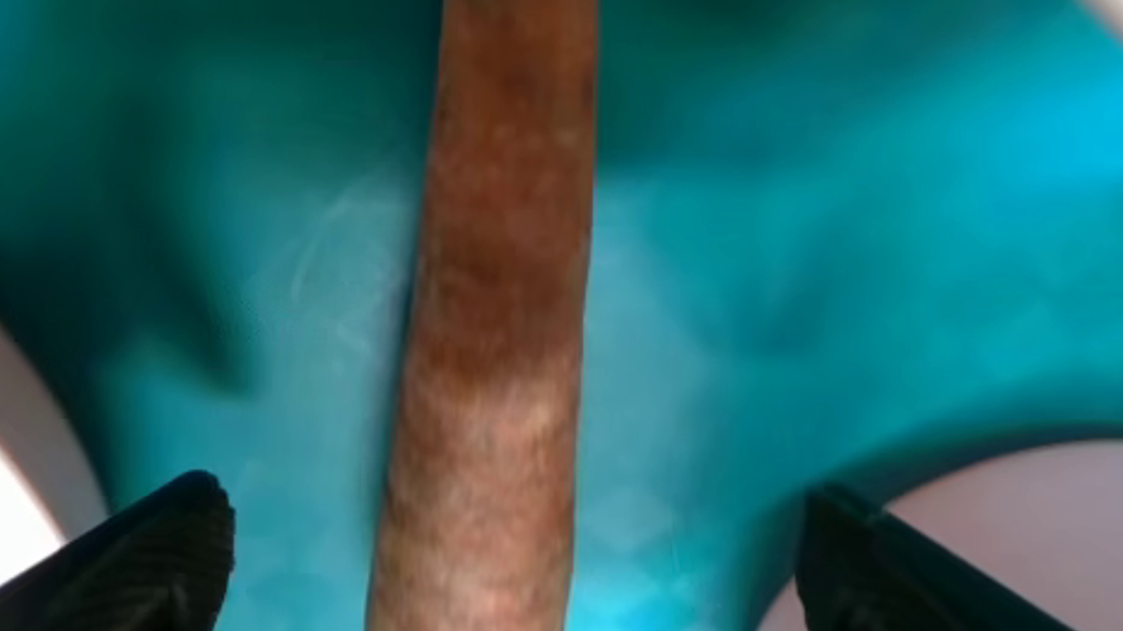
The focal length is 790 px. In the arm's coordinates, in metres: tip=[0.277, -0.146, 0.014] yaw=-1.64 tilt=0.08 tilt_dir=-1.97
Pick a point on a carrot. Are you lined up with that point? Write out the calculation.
Carrot: pixel (475, 533)
Spot straight below the gripper: (510, 515)
Error right in the picture ≈ -0.005 m
Error up in the picture ≈ 0.002 m
Picture right, in the arm's axes = (cos(yaw), sin(yaw)) = (cos(-1.64), sin(-1.64)) = (-0.069, -0.998)
Picture up, in the arm's axes = (-sin(yaw), cos(yaw)) = (0.998, -0.069)
Move = error right × picture right + error up × picture up = -0.005 × (-0.069, -0.998) + 0.002 × (0.998, -0.069) = (0.002, 0.005) m
Goal = tip + move = (0.277, -0.146) + (0.002, 0.005) = (0.279, -0.141) m
Length of the move = √(0.002² + 0.005²) = 0.005 m
Lined up (within 0.02 m)? 0.005 < 0.02, so yes
